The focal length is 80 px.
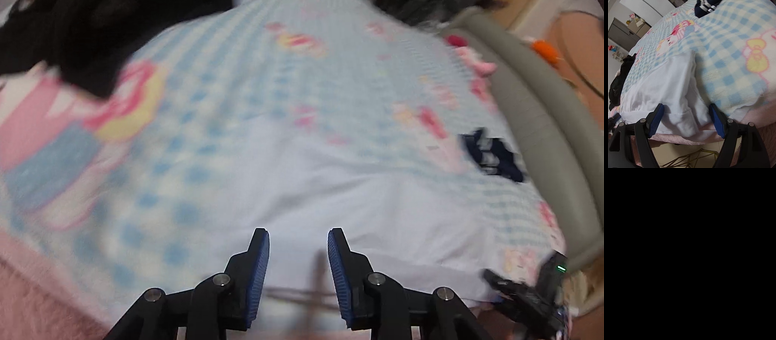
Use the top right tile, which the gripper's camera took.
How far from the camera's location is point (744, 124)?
6.5 cm

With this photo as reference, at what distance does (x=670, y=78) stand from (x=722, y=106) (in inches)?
3.19

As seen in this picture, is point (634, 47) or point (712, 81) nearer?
point (712, 81)

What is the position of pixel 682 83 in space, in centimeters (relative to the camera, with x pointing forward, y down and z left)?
(10.3, -0.1, 1.2)

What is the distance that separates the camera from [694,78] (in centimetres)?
11.3

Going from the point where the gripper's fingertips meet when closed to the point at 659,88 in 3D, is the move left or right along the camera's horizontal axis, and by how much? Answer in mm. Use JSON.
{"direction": "left", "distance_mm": 42}

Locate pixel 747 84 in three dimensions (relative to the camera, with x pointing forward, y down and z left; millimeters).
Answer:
(69, 0, -59)

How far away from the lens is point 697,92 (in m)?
0.106

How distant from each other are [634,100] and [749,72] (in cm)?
22.5

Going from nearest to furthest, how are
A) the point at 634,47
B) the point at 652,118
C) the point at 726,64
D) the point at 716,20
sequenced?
the point at 652,118
the point at 726,64
the point at 716,20
the point at 634,47

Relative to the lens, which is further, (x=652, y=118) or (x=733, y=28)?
(x=733, y=28)

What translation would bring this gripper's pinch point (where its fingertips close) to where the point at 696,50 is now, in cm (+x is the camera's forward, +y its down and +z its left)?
(1.5, -10.1, -1.9)

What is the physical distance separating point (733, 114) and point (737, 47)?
8.9 cm

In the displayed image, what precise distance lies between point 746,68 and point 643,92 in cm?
17.6

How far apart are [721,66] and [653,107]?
125 millimetres

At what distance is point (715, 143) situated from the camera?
0.438 m

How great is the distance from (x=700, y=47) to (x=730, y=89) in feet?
0.339

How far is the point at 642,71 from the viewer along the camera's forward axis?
28.8 cm

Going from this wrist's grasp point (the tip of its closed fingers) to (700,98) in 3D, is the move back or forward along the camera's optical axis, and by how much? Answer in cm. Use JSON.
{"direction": "back", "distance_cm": 2.7}

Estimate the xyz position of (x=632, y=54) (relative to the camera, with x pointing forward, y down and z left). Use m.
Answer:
(0.867, -0.445, 0.869)

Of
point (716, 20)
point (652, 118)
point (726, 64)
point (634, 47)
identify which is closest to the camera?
point (652, 118)

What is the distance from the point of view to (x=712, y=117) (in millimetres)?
87

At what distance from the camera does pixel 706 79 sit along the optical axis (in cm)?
10.9

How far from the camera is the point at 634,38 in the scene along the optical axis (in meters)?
1.875

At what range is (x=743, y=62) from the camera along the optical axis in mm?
80

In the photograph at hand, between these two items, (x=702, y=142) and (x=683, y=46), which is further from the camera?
(x=683, y=46)

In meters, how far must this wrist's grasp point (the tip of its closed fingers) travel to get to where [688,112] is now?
0.037
